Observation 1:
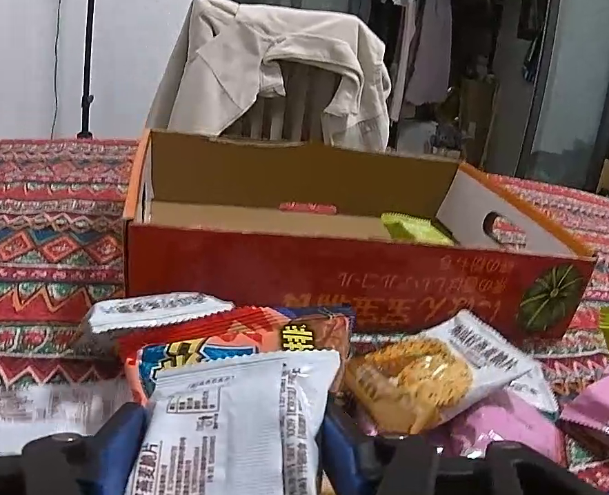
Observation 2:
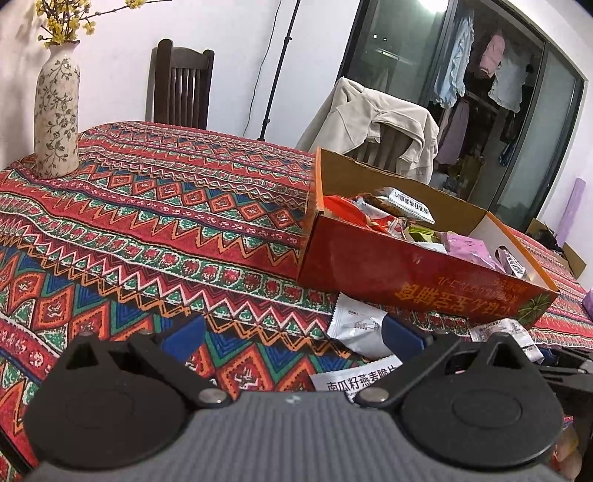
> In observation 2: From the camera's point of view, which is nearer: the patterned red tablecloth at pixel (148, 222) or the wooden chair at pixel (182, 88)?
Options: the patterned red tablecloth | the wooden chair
the patterned red tablecloth
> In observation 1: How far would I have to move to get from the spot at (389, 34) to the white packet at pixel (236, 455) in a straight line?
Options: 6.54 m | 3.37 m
3.37 m
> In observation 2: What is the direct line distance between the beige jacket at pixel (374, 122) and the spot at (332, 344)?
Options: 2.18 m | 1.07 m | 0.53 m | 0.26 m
1.07 m
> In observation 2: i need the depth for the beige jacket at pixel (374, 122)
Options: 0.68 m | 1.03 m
1.03 m
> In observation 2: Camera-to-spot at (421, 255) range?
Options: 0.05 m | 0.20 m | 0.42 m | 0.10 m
0.20 m
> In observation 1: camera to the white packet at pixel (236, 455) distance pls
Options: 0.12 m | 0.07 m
0.12 m
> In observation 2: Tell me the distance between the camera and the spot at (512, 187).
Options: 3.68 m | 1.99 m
1.99 m
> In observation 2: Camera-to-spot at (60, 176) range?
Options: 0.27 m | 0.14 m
0.27 m
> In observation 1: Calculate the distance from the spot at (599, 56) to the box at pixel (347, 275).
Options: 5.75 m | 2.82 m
2.82 m
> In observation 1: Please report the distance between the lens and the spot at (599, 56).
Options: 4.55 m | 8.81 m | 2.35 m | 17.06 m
2.35 m
